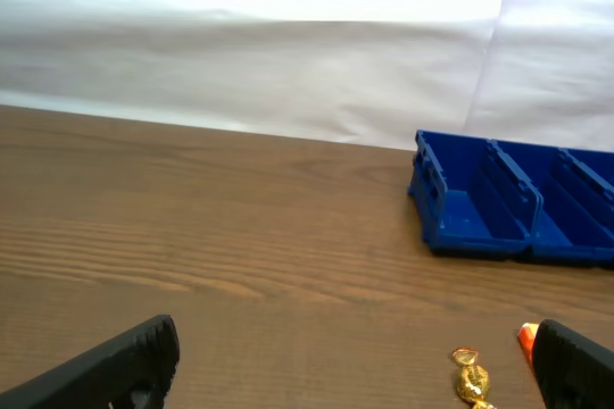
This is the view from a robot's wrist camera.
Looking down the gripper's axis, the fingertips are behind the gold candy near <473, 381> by 113 mm.
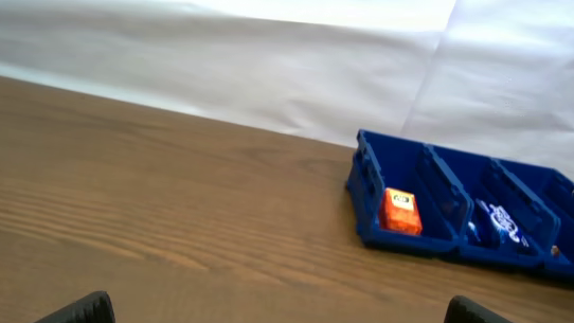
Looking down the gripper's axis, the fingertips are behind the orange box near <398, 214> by 264 mm.
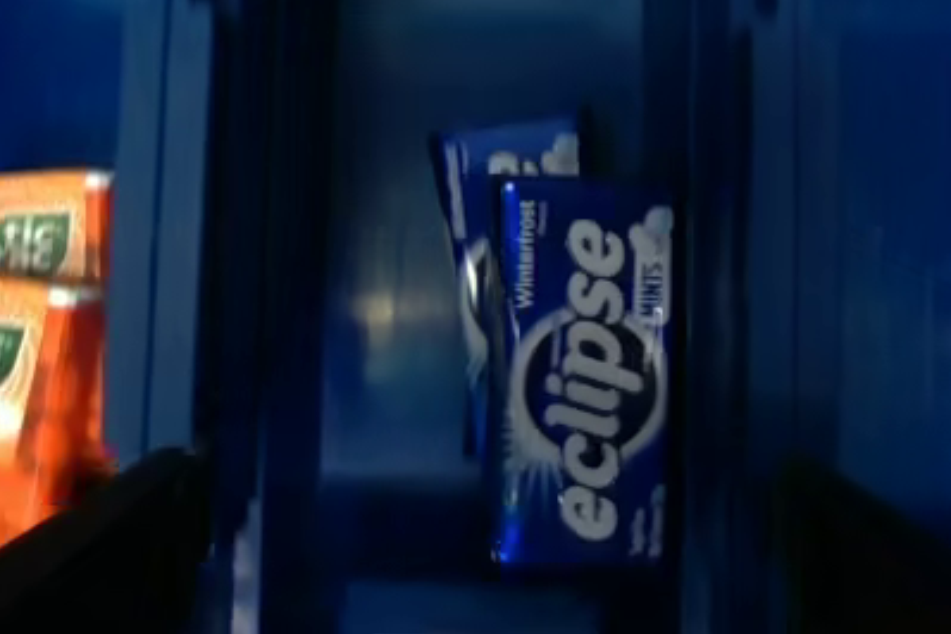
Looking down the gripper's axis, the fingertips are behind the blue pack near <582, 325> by 52 mm.
